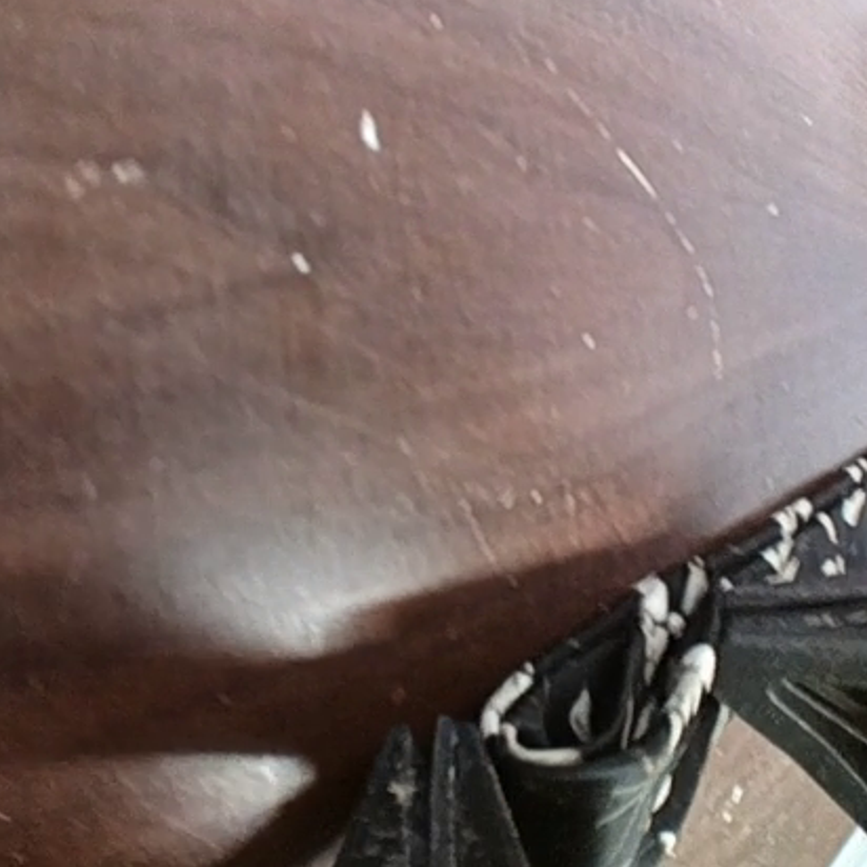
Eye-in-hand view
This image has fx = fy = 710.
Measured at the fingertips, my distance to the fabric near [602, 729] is 3 cm.
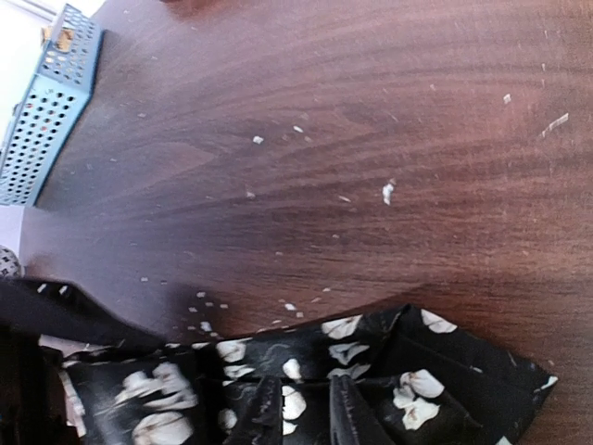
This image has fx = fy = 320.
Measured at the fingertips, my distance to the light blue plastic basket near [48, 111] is 41 cm.
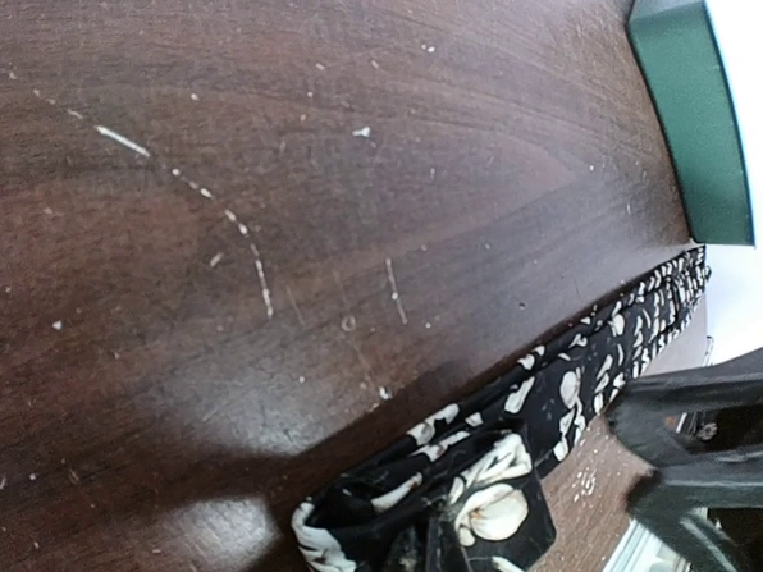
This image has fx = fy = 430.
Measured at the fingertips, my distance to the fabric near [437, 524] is 1 cm.
